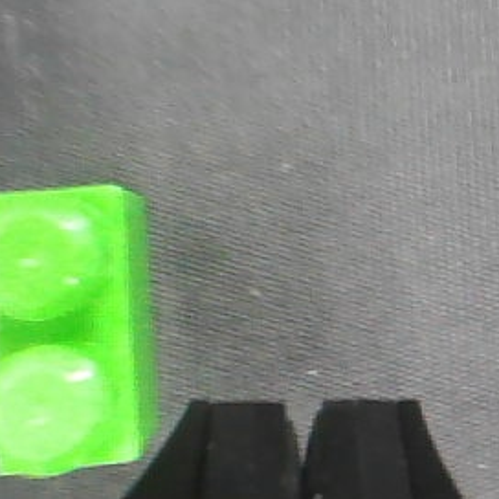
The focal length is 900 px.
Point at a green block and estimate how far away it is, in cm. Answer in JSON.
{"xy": [57, 254], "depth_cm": 19.8}
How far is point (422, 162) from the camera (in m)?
0.241
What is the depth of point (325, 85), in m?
0.243
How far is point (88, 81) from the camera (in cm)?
24.5
